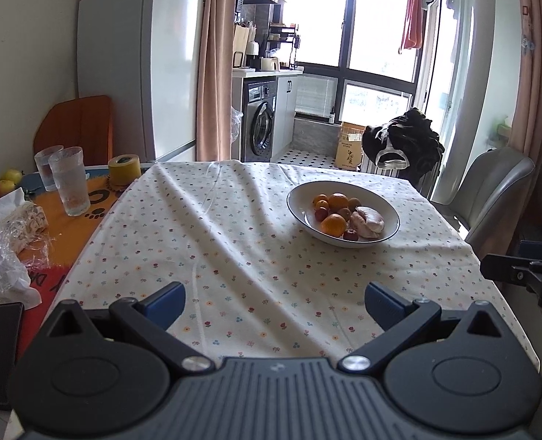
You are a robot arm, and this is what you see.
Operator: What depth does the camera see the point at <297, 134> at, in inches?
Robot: I'd estimate 118.0 inches.
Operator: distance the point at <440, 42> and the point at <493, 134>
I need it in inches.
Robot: roughly 45.5 inches
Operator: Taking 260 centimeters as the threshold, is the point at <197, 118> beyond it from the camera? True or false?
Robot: False.
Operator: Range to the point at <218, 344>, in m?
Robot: It's about 0.277 meters away.
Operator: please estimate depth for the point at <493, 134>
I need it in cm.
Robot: Roughly 105.3 centimeters from the viewpoint.
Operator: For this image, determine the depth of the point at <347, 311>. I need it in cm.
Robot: 33.0 centimeters, roughly.
